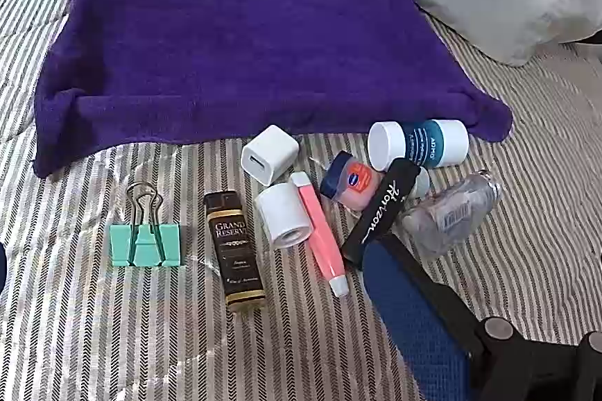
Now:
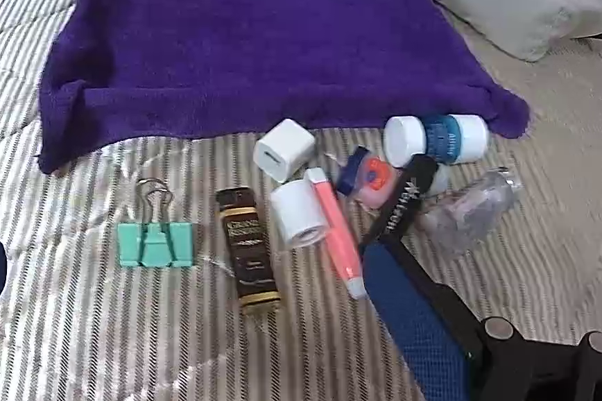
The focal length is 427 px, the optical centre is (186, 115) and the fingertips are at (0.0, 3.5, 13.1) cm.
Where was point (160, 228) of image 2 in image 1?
[150, 229]
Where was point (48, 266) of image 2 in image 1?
[43, 266]
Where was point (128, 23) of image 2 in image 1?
[121, 33]
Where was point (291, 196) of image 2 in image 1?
[276, 199]
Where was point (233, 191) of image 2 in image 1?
[220, 194]
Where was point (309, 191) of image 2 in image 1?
[293, 194]
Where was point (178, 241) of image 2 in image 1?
[167, 241]
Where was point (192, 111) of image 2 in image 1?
[183, 118]
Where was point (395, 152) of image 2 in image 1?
[377, 157]
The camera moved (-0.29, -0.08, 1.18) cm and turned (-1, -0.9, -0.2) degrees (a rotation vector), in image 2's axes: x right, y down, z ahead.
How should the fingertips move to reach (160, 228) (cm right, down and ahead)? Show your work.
Same point in image 1: (150, 229)
Lens distortion: small
With the camera's turn undone = (150, 229) rotated by (1, 0.9, 0.2) degrees = (157, 221)
Shift in y = 221 - 228 = -7 px, too small to triangulate
Estimated depth ≈ 23.6 cm
Right of the camera ≈ -1.4 cm
Down from the camera ≈ 6.4 cm
Offset = (right, down, depth) - fingertips = (-1.4, 6.4, 23.6) - (0.0, 3.5, 13.1) = (-1.4, 2.9, 10.5) cm
If I closed now, would that point be between the fingertips? no
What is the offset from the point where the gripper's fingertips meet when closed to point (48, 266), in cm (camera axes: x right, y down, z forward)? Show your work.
Same point in image 1: (43, 266)
Lens distortion: too large to triangulate
Estimated depth ≈ 23.0 cm
Right of the camera ≈ -8.1 cm
Down from the camera ≈ 8.9 cm
Offset = (right, down, depth) - fingertips = (-8.1, 8.9, 23.0) - (0.0, 3.5, 13.1) = (-8.1, 5.4, 9.9) cm
If I closed now, would that point be between the fingertips? no
